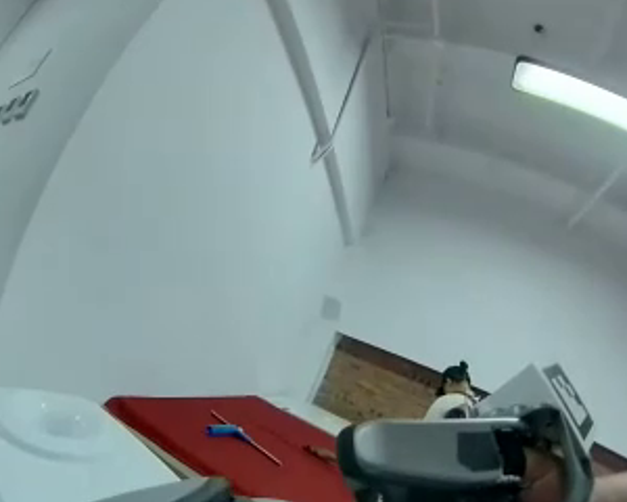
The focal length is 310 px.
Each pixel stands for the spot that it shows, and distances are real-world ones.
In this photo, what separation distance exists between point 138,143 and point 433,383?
2.62 meters

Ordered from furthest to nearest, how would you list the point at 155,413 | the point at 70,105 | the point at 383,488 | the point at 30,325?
the point at 155,413, the point at 70,105, the point at 30,325, the point at 383,488

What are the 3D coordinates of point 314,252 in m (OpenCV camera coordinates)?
(0.007, 0.005, 1.971)

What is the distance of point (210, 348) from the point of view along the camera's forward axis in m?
1.15

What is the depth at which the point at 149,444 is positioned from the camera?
0.62 meters

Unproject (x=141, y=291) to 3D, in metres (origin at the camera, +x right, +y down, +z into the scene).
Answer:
(-0.461, 0.093, 0.773)

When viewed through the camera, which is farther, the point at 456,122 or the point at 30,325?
the point at 456,122

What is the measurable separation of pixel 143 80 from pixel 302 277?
138.0cm

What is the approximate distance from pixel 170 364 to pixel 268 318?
706mm

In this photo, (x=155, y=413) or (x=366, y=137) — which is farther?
(x=366, y=137)

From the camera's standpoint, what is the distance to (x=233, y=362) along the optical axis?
1349mm

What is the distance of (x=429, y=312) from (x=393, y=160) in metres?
1.41

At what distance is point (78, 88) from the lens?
1.952ft

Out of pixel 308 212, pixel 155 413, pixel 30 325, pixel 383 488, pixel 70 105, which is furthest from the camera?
pixel 308 212

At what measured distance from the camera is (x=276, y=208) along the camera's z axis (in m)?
1.41

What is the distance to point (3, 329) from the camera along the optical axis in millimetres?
418

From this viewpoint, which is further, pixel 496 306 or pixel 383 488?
pixel 496 306

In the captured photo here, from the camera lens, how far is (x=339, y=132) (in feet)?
5.58

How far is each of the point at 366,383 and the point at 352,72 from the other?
2.19 m

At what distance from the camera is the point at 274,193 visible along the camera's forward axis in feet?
4.44

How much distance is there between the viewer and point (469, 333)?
8.074 ft

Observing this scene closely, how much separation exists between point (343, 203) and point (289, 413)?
4.325 feet

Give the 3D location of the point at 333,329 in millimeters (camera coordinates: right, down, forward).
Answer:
(176, 629, 2589)
